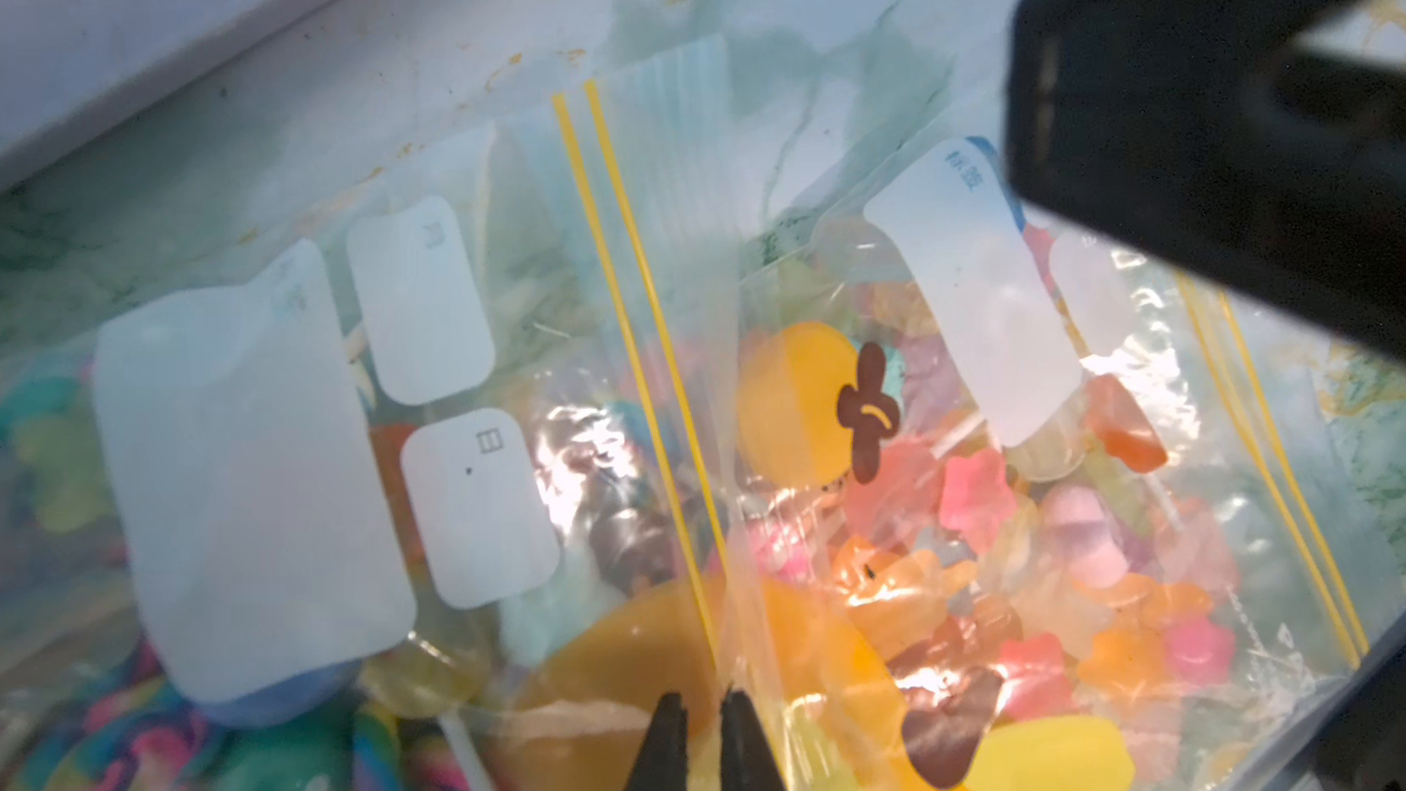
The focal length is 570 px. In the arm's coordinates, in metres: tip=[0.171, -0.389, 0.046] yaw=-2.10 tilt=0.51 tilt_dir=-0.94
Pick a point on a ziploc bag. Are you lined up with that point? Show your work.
Ziploc bag: at (289, 561)
Where the gripper would land: (689, 715)
Gap right in the image ~ -0.059 m
Gap up in the image ~ 0.029 m
Image right, in the arm's axes = (cos(yaw), sin(yaw)) = (cos(-2.10), sin(-2.10)) = (-0.505, -0.863)
Image up, in the arm's axes = (-sin(yaw), cos(yaw)) = (0.863, -0.505)
Move = gap right * image right + gap up * image up = -0.059 * (-0.505, -0.863) + 0.029 * (0.863, -0.505) = (0.055, 0.036) m
New position = tip + move = (0.171, -0.389) + (0.055, 0.036) = (0.226, -0.353) m
Distance to move = sqrt(0.055**2 + 0.036**2) = 0.066 m
Lined up (within 0.02 m)? 0.066 >= 0.02, so no
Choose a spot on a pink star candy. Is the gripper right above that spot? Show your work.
Pink star candy: at (978, 498)
Where the gripper would land: (689, 715)
Gap right in the image ~ 0.066 m
Gap up in the image ~ 0.030 m
Image right, in the arm's axes = (cos(yaw), sin(yaw)) = (cos(-2.10), sin(-2.10)) = (-0.505, -0.863)
Image up, in the arm's axes = (-sin(yaw), cos(yaw)) = (0.863, -0.505)
Move = gap right * image right + gap up * image up = 0.066 * (-0.505, -0.863) + 0.030 * (0.863, -0.505) = (-0.007, -0.072) m
New position = tip + move = (0.171, -0.389) + (-0.007, -0.072) = (0.164, -0.461) m
Distance to move = sqrt((-0.007)**2 + (-0.072)**2) = 0.072 m
Lined up (within 0.02 m)? 0.072 >= 0.02, so no
